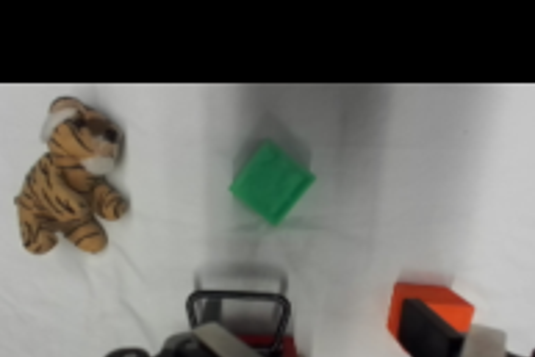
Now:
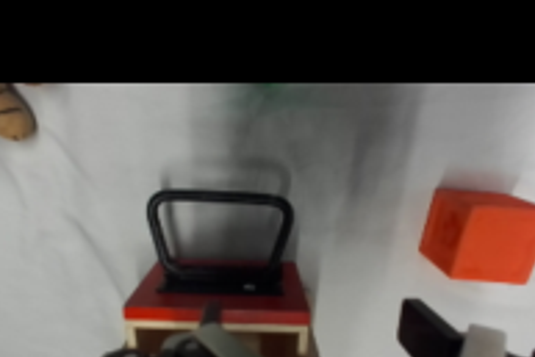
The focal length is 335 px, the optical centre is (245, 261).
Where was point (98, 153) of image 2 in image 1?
[149, 259]
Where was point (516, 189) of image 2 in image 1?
[453, 284]
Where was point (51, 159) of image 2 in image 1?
[115, 263]
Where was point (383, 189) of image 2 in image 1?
[357, 284]
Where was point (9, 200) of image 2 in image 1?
[81, 291]
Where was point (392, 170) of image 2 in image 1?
[362, 271]
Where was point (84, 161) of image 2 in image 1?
[139, 265]
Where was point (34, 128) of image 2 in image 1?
[105, 243]
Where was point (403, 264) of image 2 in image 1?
[376, 337]
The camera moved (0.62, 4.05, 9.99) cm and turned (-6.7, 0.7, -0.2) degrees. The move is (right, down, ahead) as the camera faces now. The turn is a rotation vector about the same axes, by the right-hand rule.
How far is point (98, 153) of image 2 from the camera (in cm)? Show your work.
Same point in image 1: (149, 259)
Lens distortion: small
With the camera's turn undone = (149, 259) rotated by (6.7, -0.7, 0.2) degrees = (144, 219)
Shift in y = 219 - 153 = 66 px
Pixels from centre = 219 - 261 = -42 px
Depth = (focal length * move down - pixels from centre * move ahead) / shift = (335 * 4.05 - (-42) * 9.99) / 66 = (1356.75 - (-419.58)) / 66 = 1776.33 / 66 = 26.9 cm
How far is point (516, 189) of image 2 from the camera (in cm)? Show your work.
Same point in image 1: (453, 284)
Lens distortion: small
With the camera's turn undone = (453, 284) rotated by (6.7, -0.7, 0.2) degrees = (447, 245)
Shift in x = 447 - 516 = -69 px
Pixels from centre = 447 - 245 = 202 px
Depth = (focal length * move right - pixels from centre * move ahead) / shift = (335 * 0.62 - 202 * 9.99) / (-69) = (207.7 - 2017.98) / (-69) = -1810.28 / (-69) = 26.2 cm
